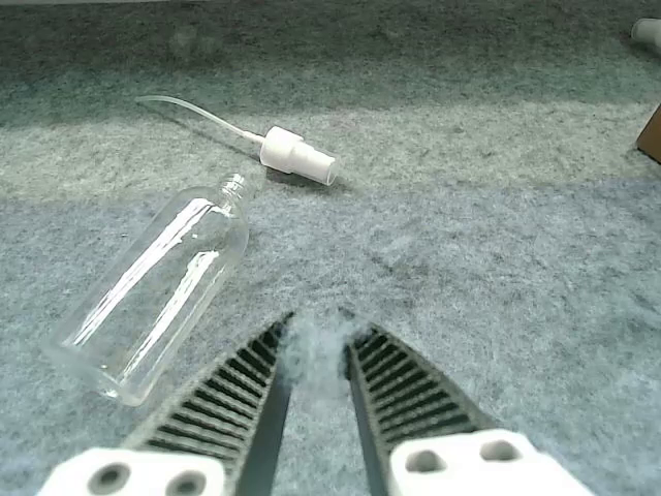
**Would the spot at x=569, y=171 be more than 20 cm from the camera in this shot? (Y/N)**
Y

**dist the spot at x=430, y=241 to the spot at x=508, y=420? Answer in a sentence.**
In the real scene, the spot at x=430, y=241 and the spot at x=508, y=420 are separated by 9.5 cm, point to point.

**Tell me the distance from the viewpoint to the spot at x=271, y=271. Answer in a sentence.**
Measured from the camera, the spot at x=271, y=271 is 23.2 cm away.

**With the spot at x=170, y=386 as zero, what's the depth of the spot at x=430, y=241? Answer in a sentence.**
The spot at x=430, y=241 is farther from the camera than the spot at x=170, y=386 by 5.3 cm.

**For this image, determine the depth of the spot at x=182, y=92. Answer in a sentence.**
The camera is separated from the spot at x=182, y=92 by 31.9 cm.

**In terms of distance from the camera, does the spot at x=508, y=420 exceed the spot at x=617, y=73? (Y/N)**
N

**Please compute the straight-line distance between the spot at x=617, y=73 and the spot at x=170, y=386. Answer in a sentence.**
Going straight from the spot at x=617, y=73 to the spot at x=170, y=386 covers 38.0 cm.

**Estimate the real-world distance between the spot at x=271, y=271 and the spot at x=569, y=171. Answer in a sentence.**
The spot at x=271, y=271 and the spot at x=569, y=171 sit about 19.4 cm from each other.

